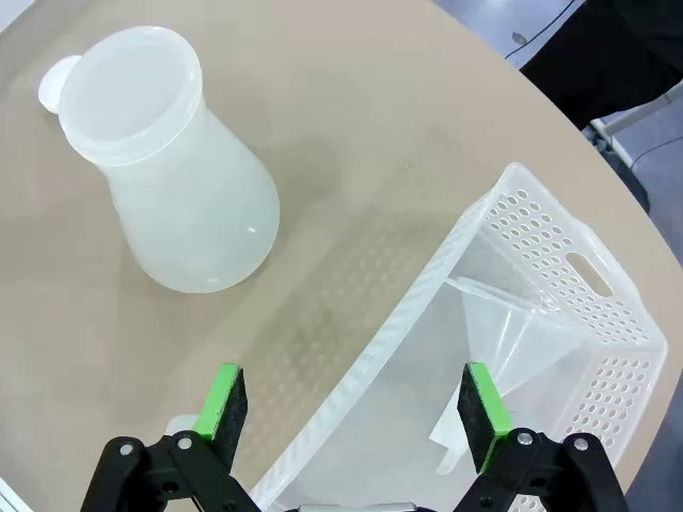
- How far is pixel (301,430) from where the picture was taken? Answer in a sentence.
- Pixel (301,430) appears at a camera distance of 25.0 cm.
- Distance, pixel (530,16) to pixel (466,452)? Tell me briefly.
- Straight-line distance, pixel (530,16) to pixel (466,452): 193.6 cm.
- Report the depth value at pixel (466,452). Answer in a sentence.
- Pixel (466,452) has a depth from the camera of 26.8 cm.
- For this image, determine the depth of pixel (518,458). Answer in a sentence.
- Pixel (518,458) has a depth from the camera of 8.2 cm.
- which is deeper pixel (144,336) or pixel (530,16)
Answer in a sentence.
- Of pixel (144,336) and pixel (530,16), the one sitting further away is pixel (530,16).
- So is pixel (548,239) further from the camera than 10 cm, would you say? True or false?
- True.
- Estimate the camera's range to pixel (113,485). Answer in a sentence.
- The depth of pixel (113,485) is 6.8 cm.
- How far does pixel (144,336) sit from pixel (301,430)? Answer in a sentence.
- The real-world distance between pixel (301,430) and pixel (144,336) is approximately 12.6 cm.
